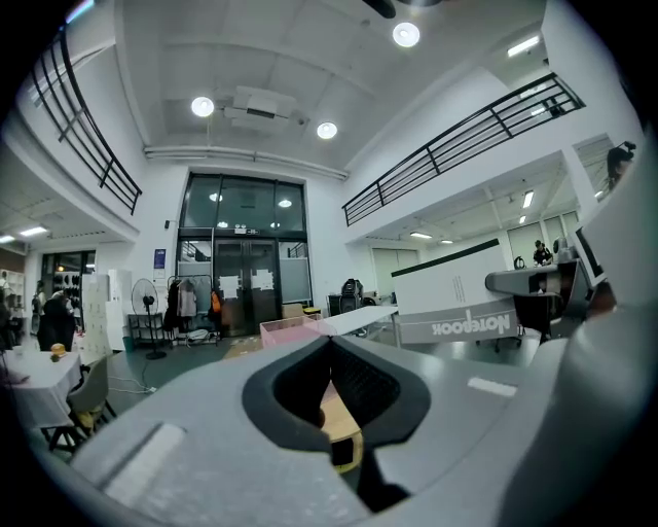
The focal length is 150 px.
From this vantage point, how far off is the spot at (270, 275)? A rough figure will do. Reply in plain English. Answer: Roughly 3.9 metres from the viewpoint.
Give me the range from the camera to the spot at (418, 170). A rough figure will do. Reply in plain English. Answer: The depth is 2.7 metres.
What's nearer the camera in this picture, the spot at (398, 155) or the spot at (190, 310)? Reply in plain English. Answer: The spot at (190, 310), it seems.
What's the spatial distance between the spot at (427, 230) and the spot at (190, 310)? A rough figure will do. Reply in plain English. Answer: It comes to 6.6 metres.
Is the spot at (186, 283) farther from the camera than the spot at (292, 213), or is it the other way around? Reply in plain English. Answer: The spot at (292, 213) is the farther one.
